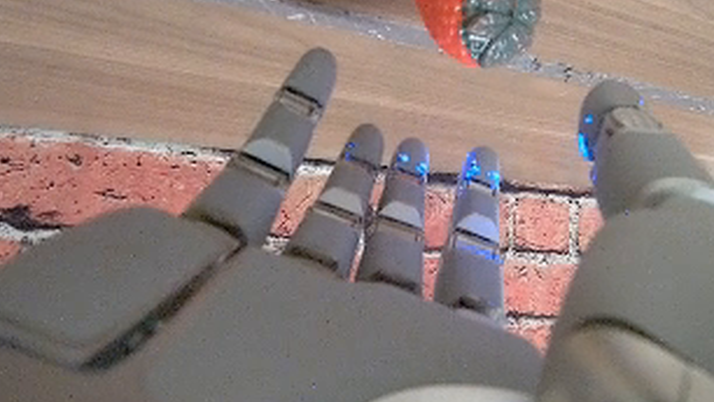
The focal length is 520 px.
Query: Can you tell how far the point at <211, 24> is from the camera? (in centimetres)
Result: 24.8 centimetres
Query: How far does the point at <145, 31> lie from the point of view of this shot? (in centimetres)
Result: 25.9 centimetres
Query: how far is it the point at <451, 73> to the point at <211, 24>
(in centimetres)
Result: 12.8 centimetres
Query: How far is the point at <297, 31> from me, looking through this camera? (in centimetres)
Result: 24.9 centimetres
Query: Looking at this photo, is the point at <451, 73> or the point at <647, 22> farther from where the picture was taken?
Result: the point at <451, 73>
Query: Farther one, the point at <565, 164> or the point at <122, 36>?
Result: the point at <565, 164>
Query: Estimate the real-world distance between the point at <122, 36> and the point at <647, 22>. (in centimetres)
Result: 24.9 centimetres
